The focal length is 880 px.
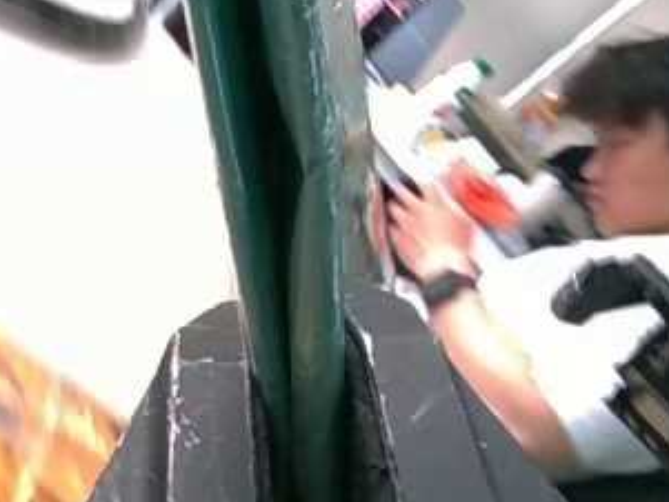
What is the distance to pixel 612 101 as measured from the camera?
1.012m

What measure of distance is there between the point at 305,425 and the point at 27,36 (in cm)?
47.1

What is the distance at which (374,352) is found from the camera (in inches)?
2.93

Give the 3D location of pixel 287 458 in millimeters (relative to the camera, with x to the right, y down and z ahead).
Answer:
(-4, 17, 71)

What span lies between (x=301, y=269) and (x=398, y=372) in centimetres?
1.2

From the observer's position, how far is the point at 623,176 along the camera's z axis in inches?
40.10

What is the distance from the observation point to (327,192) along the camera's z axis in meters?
0.066

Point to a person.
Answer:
(603, 249)

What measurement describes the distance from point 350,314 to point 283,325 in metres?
0.011

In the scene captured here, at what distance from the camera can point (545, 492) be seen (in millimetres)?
67

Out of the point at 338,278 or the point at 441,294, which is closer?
the point at 338,278

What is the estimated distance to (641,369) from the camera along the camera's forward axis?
1.139 feet

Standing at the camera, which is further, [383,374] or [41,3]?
[41,3]

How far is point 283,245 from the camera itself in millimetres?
68

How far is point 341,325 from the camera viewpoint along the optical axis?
70mm

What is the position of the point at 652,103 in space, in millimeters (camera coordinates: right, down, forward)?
(335, -157, 998)
